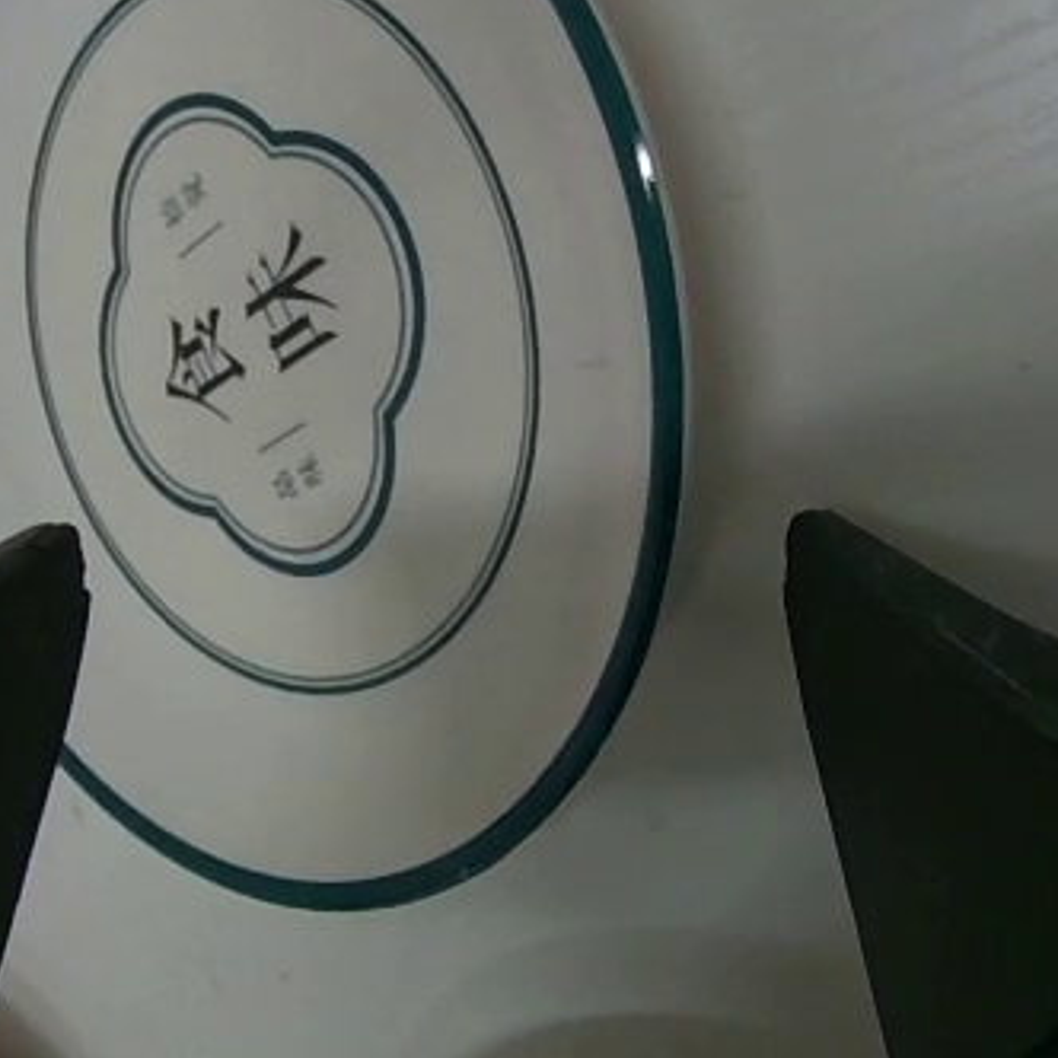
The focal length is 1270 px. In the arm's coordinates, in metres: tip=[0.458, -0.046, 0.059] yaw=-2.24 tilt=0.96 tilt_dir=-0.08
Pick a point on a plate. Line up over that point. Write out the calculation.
Plate: at (269, 262)
Spot straight below the gripper: (550, 509)
Gap right in the picture ~ -0.054 m
Gap up in the picture ~ 0.033 m
Picture right, in the arm's axes = (cos(yaw), sin(yaw)) = (cos(-2.24), sin(-2.24)) = (-0.620, -0.784)
Picture up, in the arm's axes = (-sin(yaw), cos(yaw)) = (0.784, -0.620)
Move = gap right * picture right + gap up * picture up = -0.054 * (-0.620, -0.784) + 0.033 * (0.784, -0.620) = (0.059, 0.022) m
Goal = tip + move = (0.458, -0.046) + (0.059, 0.022) = (0.517, -0.024) m
Length of the move = sqrt(0.059**2 + 0.022**2) = 0.063 m
Already lined up (within 0.02 m)? 0.063 >= 0.02, so no
